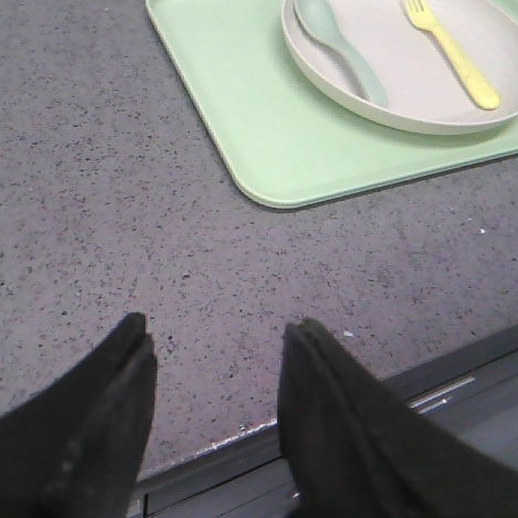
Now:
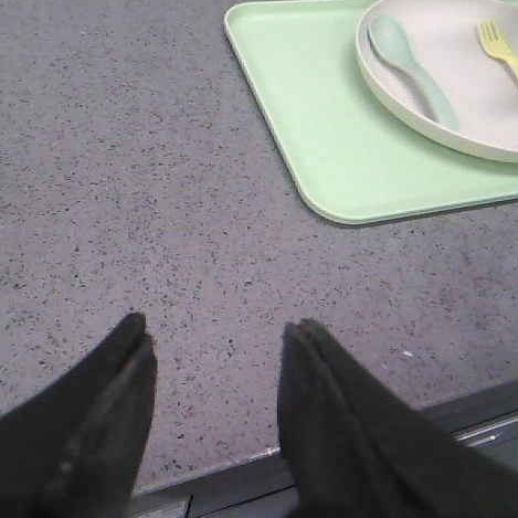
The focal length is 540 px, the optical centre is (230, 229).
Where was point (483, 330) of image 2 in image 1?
[420, 304]
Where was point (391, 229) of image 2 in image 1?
[327, 210]
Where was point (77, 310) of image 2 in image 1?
[6, 320]
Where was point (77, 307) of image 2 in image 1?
[6, 316]
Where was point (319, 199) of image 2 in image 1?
[255, 185]
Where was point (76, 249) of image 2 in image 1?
[1, 255]
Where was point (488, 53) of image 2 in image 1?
[415, 25]
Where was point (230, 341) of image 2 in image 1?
[169, 338]
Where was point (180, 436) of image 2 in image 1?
hidden
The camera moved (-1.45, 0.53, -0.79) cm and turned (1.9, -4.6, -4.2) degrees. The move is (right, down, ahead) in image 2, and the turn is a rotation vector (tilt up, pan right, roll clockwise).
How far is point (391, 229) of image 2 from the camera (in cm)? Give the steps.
Same point in image 1: (327, 210)
Lens distortion: small
Corrected for the turn = (327, 210) rotated by (-1.9, 4.6, 4.2) degrees = (373, 237)
Parallax in x = 373 - 391 = -18 px
Pixels from centre = 373 - 230 = 143 px
Depth = (focal length · move right - pixels from centre · move ahead) / parallax = (540 · (-1.45) - 143 · (-0.79)) / (-18) = (-783 - (-112.97)) / (-18) = -670.03 / (-18) = 37.2 cm
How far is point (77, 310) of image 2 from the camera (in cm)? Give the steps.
Same point in image 1: (6, 320)
Lens distortion: small
Corrected for the turn = (6, 320) rotated by (-1.9, 4.6, 4.2) degrees = (48, 321)
Parallax in x = 48 - 77 = -29 px
Pixels from centre = 48 - 230 = -182 px
Depth = (focal length · move right - pixels from centre · move ahead) / parallax = (540 · (-1.45) - (-182) · (-0.79)) / (-29) = (-783 - 143.78) / (-29) = -926.78 / (-29) = 32.0 cm
